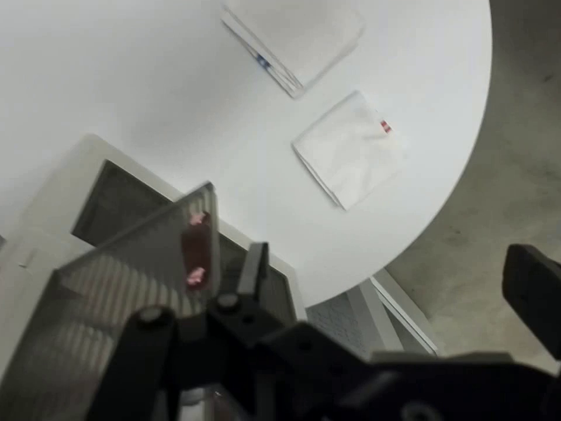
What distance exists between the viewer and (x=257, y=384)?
0.330 feet

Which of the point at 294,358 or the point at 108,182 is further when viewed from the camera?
the point at 108,182

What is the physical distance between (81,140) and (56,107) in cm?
5.7

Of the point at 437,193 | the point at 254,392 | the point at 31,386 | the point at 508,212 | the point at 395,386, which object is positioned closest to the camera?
the point at 395,386

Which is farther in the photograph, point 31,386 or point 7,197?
point 7,197

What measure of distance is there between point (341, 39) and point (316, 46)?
40mm

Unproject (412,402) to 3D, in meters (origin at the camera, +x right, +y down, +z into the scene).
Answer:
(0.023, 0.034, 0.074)

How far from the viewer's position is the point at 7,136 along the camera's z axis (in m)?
0.69

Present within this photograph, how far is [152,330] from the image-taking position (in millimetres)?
104

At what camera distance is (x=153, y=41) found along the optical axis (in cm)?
64.1

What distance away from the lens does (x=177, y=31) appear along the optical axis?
2.088ft

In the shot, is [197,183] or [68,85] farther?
[197,183]

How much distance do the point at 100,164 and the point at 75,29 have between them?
0.627 feet

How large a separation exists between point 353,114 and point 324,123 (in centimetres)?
5.1

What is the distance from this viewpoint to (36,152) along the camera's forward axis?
2.331 ft

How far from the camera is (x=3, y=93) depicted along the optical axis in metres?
0.66

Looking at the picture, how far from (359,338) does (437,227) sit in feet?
2.95

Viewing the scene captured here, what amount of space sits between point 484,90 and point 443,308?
161.9 cm

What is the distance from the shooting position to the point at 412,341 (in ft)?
5.34

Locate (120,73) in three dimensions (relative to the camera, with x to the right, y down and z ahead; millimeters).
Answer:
(-239, -205, 660)

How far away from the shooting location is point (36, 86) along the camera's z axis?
2.164 feet

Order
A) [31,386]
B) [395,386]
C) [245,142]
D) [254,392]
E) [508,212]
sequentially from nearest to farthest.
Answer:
[395,386]
[254,392]
[31,386]
[245,142]
[508,212]

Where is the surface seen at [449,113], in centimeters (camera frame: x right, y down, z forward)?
(30.0, -17.3, 74.5)
